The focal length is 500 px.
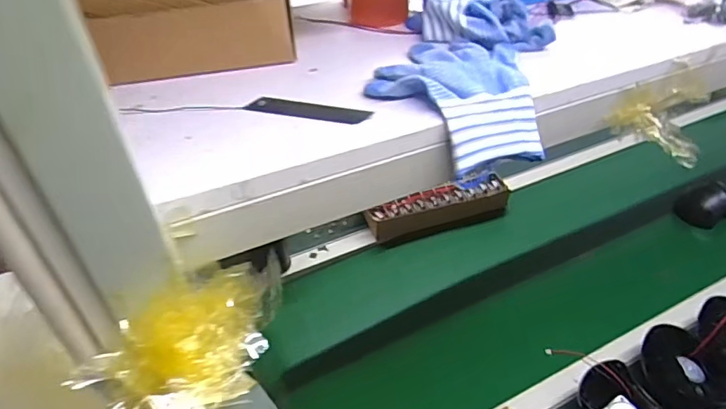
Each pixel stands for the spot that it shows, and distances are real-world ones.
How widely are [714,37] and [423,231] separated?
2.193 feet

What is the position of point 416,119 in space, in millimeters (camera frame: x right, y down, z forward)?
(40, -63, 376)

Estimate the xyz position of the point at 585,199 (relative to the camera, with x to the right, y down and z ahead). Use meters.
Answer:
(0.482, -0.010, 1.058)

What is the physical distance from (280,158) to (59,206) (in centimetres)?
13.9

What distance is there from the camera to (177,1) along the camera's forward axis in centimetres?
41.9

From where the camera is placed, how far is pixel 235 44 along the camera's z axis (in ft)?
1.476

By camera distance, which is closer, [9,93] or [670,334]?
[9,93]

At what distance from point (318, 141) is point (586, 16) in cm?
37.5

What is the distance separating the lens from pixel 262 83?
44.1 centimetres

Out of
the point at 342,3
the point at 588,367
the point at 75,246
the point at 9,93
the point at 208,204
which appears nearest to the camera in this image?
the point at 9,93

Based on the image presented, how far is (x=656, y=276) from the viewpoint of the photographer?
1.018 meters

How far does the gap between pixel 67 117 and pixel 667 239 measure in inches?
44.87

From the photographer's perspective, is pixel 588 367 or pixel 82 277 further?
pixel 588 367

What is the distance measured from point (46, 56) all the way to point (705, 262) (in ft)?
3.938

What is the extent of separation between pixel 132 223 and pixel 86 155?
44mm

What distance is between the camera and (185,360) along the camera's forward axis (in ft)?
0.914

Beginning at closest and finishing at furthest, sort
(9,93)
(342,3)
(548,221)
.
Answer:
1. (9,93)
2. (342,3)
3. (548,221)

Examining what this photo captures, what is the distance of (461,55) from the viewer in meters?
0.449

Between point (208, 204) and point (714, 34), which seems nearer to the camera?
point (208, 204)

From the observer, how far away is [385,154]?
366 mm

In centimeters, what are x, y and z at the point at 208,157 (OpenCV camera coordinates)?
(-10.4, -3.2, 34.9)

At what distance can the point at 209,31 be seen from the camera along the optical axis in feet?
1.441

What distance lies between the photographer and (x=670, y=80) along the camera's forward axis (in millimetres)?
477
